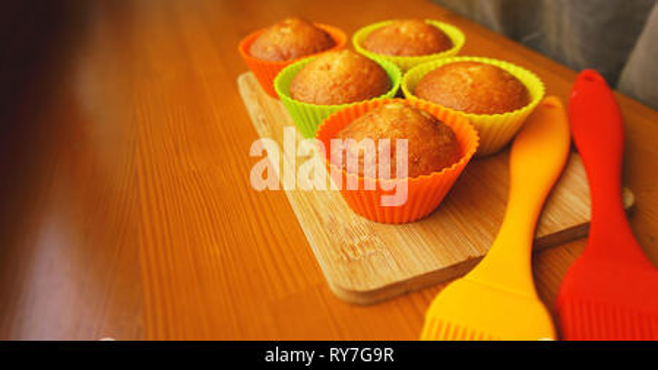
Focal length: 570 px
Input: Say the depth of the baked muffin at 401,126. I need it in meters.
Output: Approx. 0.259 meters
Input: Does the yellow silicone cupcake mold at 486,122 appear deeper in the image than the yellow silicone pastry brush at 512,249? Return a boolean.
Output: True
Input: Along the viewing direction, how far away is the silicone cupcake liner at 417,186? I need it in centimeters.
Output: Approx. 23.8 centimeters
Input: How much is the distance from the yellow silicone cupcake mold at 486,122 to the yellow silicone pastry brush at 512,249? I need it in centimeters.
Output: Approx. 7.8 centimeters
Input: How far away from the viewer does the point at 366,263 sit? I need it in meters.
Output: Approx. 0.239 meters
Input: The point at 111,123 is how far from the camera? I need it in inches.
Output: Approx. 14.4 inches
